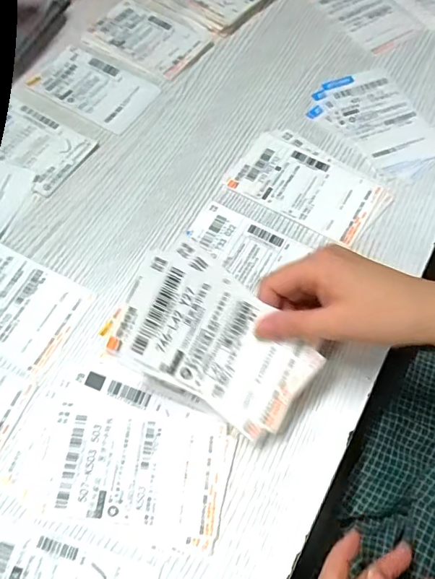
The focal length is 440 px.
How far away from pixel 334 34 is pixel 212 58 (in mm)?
144

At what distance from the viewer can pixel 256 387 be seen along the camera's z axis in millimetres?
302

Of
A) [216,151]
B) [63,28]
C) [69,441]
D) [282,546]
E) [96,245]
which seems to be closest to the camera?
[282,546]

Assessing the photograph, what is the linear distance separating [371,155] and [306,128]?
70mm

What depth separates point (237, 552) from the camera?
11.47 inches

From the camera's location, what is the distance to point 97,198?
0.41 m

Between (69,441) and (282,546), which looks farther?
(69,441)

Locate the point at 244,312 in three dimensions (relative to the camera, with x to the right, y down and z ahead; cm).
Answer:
(1.9, 1.6, 30.2)

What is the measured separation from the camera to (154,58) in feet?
1.58

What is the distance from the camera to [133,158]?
43.3 cm

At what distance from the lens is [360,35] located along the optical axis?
49.9 cm

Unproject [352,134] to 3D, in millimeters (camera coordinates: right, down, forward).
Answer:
(136, -155, 439)

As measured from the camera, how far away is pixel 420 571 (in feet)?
1.05

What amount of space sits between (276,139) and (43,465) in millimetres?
353

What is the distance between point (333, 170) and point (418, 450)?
0.26 metres

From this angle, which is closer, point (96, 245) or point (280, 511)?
point (280, 511)

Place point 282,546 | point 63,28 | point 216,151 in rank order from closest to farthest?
point 282,546 → point 216,151 → point 63,28

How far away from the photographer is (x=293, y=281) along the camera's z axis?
11.32 inches

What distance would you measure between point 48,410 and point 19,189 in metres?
0.21

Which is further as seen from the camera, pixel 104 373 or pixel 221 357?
pixel 104 373

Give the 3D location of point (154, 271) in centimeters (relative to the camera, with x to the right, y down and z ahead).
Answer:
(-4.2, -1.2, 29.4)

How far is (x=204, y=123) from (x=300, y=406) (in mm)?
296

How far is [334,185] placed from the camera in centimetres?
41.2
